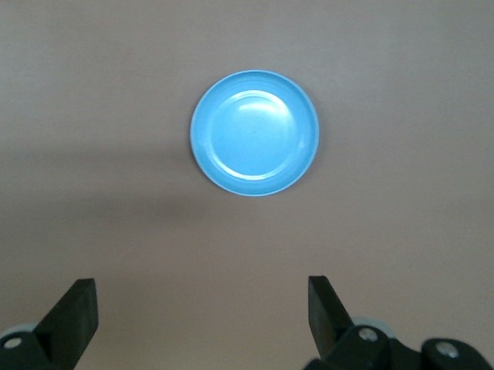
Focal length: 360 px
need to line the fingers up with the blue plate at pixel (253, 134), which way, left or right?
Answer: right
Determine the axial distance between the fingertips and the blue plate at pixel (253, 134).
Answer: 0.418 meters
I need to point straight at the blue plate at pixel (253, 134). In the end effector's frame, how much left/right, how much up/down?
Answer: 0.057 meters right; 0.039 meters up
